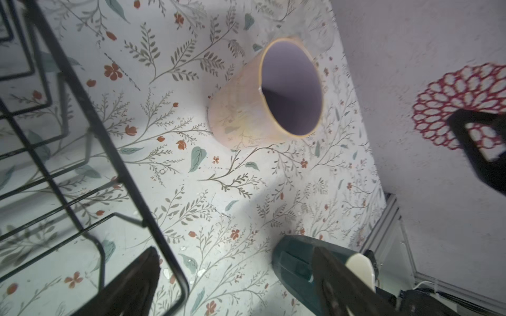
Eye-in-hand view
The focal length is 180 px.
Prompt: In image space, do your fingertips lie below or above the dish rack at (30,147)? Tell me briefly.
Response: In the shot, the fingertips are below the dish rack at (30,147).

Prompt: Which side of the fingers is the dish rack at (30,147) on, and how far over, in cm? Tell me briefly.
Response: Just about 18.0 cm to the left.

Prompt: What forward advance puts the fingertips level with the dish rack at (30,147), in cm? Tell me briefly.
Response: About 8.3 cm, forward only.

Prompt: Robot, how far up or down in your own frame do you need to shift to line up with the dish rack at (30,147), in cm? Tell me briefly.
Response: Just 2.5 cm up.

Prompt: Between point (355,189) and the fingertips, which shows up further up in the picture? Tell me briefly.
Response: In the picture, point (355,189) appears further up.

